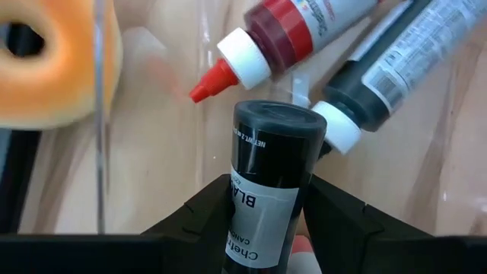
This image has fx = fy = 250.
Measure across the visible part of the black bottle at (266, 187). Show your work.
Actual span ≈ 2.5 cm
Opposite edges: (229, 185), (306, 191)
Span in pixels = √((306 - 229)² + (191 - 185)²) = 77 px
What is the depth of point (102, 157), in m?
0.139
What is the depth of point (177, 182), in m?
0.139
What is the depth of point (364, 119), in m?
0.108
